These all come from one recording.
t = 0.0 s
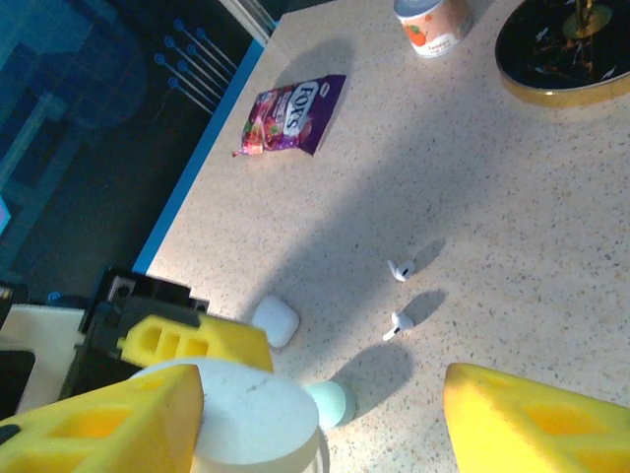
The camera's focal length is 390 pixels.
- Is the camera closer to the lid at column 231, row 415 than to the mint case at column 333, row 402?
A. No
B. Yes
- B.
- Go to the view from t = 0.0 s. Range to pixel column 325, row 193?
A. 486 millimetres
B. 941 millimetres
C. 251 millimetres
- A.
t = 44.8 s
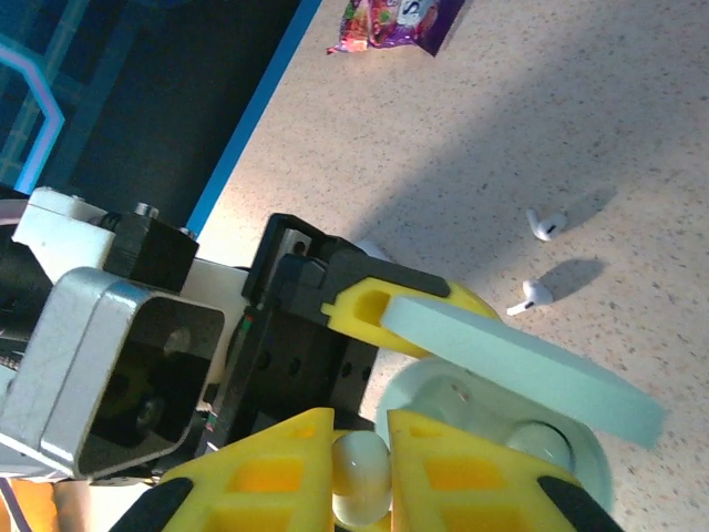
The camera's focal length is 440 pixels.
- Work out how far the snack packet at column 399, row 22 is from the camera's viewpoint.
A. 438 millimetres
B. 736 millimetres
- A.
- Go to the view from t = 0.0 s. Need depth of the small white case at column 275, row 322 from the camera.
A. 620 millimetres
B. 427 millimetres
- B.
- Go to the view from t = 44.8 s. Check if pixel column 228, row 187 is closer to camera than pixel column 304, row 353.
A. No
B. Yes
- A.
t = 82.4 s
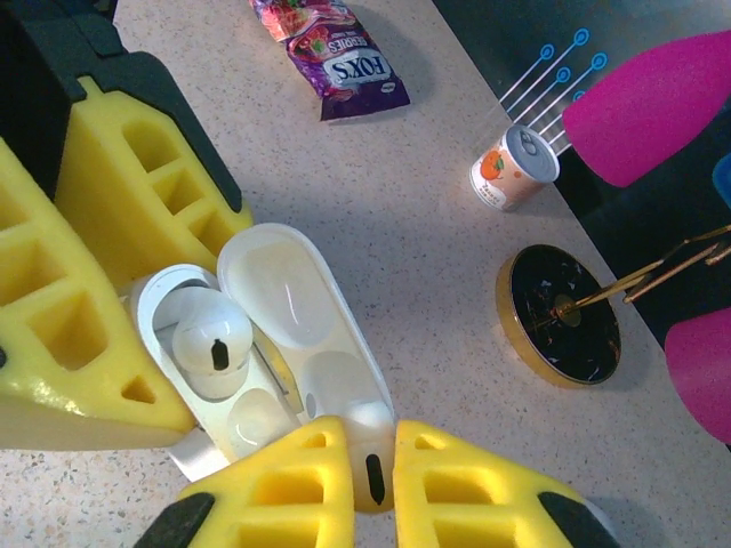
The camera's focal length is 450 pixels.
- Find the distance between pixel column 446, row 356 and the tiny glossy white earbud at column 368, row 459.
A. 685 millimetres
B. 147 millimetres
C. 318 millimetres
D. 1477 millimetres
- C.
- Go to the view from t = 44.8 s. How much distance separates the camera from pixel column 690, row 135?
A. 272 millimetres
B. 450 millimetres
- A.
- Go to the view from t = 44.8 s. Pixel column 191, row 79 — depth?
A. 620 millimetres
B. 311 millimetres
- A.
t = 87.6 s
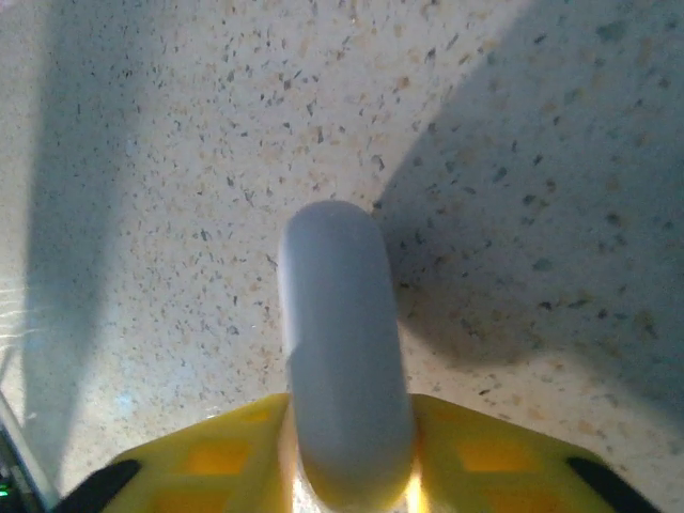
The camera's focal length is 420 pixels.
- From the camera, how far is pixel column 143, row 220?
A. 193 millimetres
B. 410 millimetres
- A.
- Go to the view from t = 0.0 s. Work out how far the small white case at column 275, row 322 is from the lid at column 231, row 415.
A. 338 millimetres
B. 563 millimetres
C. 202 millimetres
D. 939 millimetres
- A.
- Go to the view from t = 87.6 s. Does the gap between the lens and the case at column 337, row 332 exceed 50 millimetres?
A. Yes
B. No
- A.
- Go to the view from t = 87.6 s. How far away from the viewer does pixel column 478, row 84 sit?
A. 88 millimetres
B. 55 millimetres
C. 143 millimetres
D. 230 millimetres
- A.
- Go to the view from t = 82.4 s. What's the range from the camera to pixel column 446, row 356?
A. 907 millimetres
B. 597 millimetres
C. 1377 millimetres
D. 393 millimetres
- D.
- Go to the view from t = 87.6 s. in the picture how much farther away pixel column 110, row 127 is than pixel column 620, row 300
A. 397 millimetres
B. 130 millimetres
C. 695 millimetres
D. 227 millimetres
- B.
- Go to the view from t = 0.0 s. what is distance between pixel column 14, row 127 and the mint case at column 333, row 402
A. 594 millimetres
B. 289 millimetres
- A.
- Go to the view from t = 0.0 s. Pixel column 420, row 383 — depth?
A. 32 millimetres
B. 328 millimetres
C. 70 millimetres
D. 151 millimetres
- B.
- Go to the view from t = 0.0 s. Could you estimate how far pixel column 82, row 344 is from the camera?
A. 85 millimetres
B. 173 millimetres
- B.
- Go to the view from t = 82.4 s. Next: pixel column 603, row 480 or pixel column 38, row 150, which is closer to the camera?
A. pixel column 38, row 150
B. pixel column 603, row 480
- A.
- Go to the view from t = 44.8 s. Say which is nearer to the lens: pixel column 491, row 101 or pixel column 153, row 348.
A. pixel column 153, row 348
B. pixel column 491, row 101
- A.
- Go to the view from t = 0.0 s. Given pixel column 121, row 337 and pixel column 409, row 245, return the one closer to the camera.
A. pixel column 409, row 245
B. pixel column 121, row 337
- B.
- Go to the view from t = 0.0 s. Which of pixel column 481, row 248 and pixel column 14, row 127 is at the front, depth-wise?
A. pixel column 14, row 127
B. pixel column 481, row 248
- B.
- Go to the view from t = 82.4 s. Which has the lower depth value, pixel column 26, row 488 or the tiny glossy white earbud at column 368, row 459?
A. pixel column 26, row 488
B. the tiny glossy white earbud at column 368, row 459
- B.
